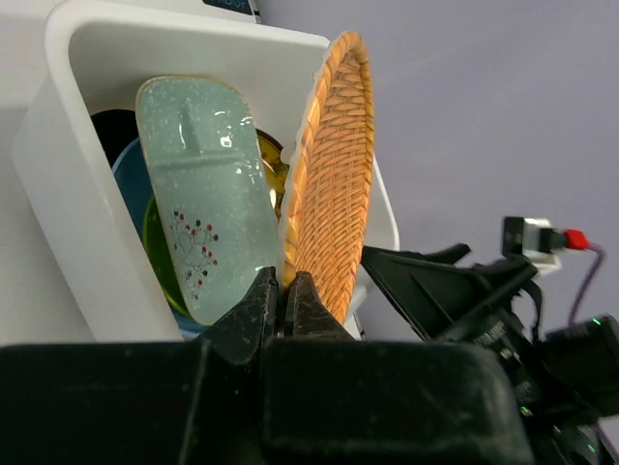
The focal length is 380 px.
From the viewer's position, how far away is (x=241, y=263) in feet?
1.26

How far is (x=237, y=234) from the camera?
0.39 metres

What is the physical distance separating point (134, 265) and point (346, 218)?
0.13 m

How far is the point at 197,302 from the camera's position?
0.34 meters

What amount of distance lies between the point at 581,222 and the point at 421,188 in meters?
0.22

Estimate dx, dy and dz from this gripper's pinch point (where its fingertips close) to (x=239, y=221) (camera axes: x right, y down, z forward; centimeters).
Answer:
(-5.9, -3.2, 23.9)

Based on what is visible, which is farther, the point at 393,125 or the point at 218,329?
the point at 393,125

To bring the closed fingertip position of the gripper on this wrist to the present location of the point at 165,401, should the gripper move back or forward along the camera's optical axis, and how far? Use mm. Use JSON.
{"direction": "back", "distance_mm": 112}

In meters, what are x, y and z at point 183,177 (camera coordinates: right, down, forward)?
(-0.105, -0.052, 0.336)

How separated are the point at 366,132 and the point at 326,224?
7.0 cm

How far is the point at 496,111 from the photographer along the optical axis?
52.9 centimetres

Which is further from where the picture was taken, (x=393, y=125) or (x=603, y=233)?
(x=393, y=125)

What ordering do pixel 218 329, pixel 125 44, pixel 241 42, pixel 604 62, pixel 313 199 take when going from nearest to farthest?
pixel 218 329 → pixel 313 199 → pixel 125 44 → pixel 241 42 → pixel 604 62

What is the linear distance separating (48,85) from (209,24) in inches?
5.61

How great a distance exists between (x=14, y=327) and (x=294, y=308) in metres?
0.30

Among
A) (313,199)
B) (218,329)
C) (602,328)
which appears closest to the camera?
(218,329)

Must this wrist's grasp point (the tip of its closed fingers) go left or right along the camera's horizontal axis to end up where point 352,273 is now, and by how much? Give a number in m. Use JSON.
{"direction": "right", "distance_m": 0.040}

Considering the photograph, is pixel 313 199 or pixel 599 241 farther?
pixel 599 241

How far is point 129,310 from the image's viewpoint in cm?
24.8

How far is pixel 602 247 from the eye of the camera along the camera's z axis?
0.51 m

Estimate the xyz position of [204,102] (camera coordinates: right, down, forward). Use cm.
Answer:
(-9.3, -12.7, 36.0)

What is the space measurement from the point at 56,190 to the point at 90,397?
10.72 inches

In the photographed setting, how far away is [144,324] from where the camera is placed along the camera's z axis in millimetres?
237

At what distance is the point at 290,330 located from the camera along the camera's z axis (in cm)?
8.9

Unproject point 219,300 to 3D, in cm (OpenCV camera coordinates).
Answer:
(-7.8, 6.0, 35.5)

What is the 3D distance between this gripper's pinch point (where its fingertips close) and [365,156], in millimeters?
127

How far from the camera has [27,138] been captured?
26.0 cm
